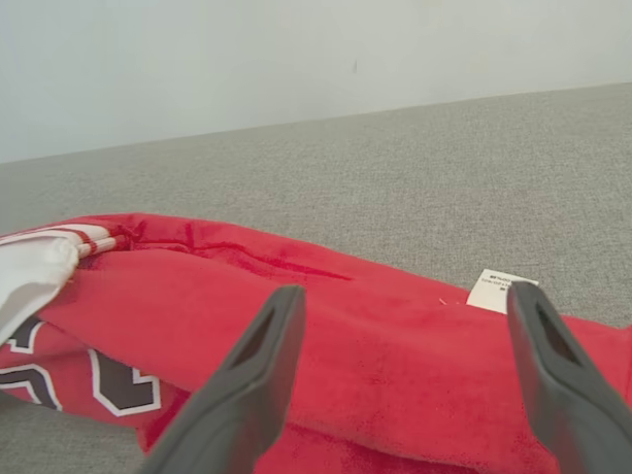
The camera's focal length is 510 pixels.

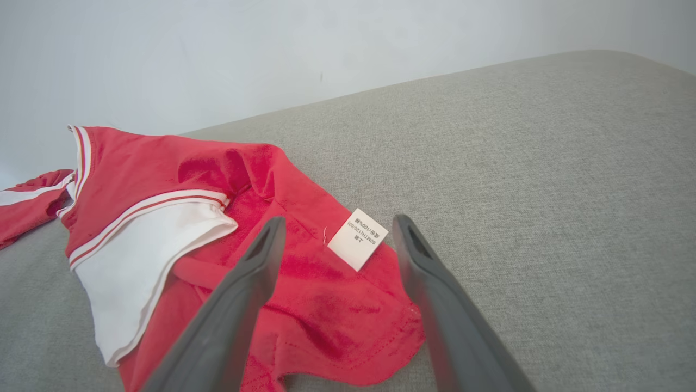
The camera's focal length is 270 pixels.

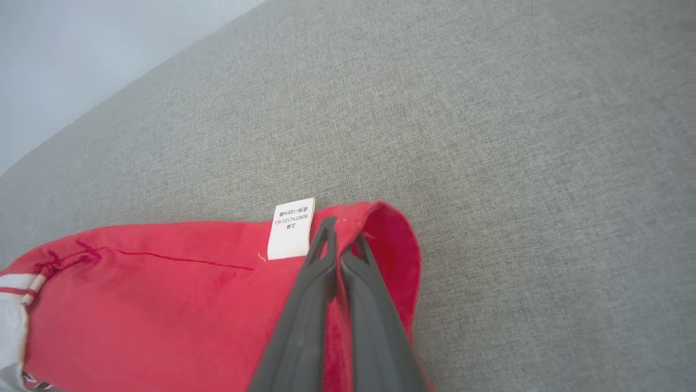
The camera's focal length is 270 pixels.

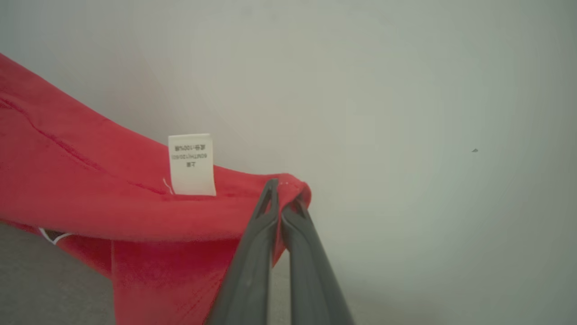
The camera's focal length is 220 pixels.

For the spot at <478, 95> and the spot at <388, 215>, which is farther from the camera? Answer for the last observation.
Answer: spot at <388, 215>
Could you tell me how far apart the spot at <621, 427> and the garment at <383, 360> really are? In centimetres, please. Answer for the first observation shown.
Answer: 10.8
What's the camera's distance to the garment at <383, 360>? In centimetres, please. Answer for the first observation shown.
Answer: 16.9
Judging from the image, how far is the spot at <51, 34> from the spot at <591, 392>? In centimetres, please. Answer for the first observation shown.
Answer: 76.1
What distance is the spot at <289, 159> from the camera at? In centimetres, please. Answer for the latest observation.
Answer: 31.6
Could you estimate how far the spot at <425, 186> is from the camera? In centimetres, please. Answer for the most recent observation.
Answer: 30.8
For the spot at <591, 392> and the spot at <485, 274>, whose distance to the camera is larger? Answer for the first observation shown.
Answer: spot at <485, 274>
